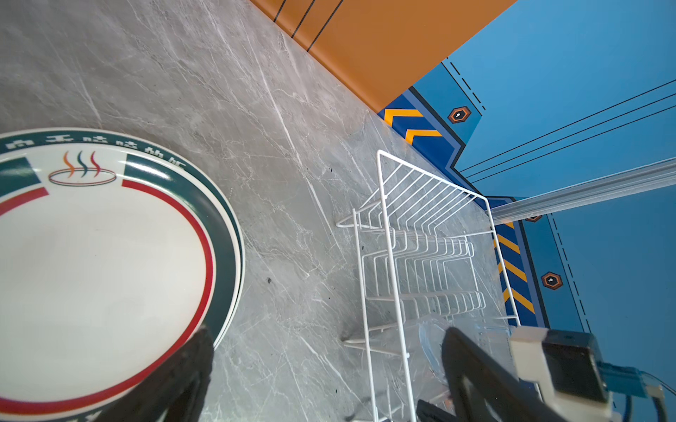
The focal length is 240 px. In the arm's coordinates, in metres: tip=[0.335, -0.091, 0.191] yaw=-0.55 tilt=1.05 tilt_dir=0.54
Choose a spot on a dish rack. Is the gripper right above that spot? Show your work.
Dish rack: at (409, 224)
Spot straight below the gripper: (207, 329)
Gap right in the picture ≈ 0.350 m
Gap up in the picture ≈ 0.171 m
Picture right, in the arm's axes = (cos(yaw), sin(yaw)) = (cos(-0.55), sin(-0.55)) = (0.853, -0.523)
Picture up, in the arm's axes = (-sin(yaw), cos(yaw)) = (0.523, 0.853)
Move = gap right × picture right + gap up × picture up = 0.350 × (0.853, -0.523) + 0.171 × (0.523, 0.853) = (0.388, -0.037) m
New position = tip + move = (0.335, -0.091) + (0.388, -0.037) = (0.723, -0.128) m
Length of the move = √(0.388² + (-0.037)²) = 0.390 m
Lined up (within 0.02 m)? 0.390 ≥ 0.02, so no
